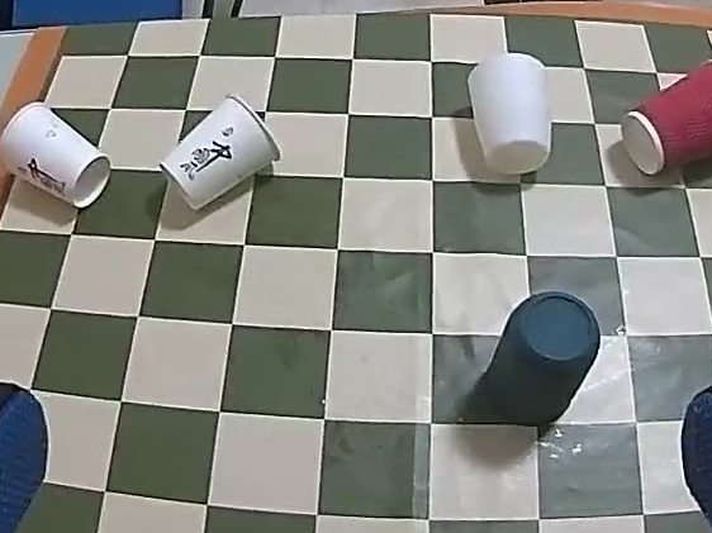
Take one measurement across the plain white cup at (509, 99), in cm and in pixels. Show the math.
True size ≈ 10.9 cm
Edges: (506, 54), (515, 175)
Size in the image = √((515 − 506)² + (175 − 54)²) = 121 px
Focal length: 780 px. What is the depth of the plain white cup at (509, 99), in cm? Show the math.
Distance = focal length × true size ÷ size in the image = 780 × 10.9 ÷ 121 = 70.3 cm
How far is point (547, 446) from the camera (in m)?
0.546
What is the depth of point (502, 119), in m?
0.667
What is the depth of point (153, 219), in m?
0.678
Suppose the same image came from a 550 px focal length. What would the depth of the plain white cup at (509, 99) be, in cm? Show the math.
Distance = focal length × true size ÷ size in the image = 550 × 10.9 ÷ 121 = 49.5 cm
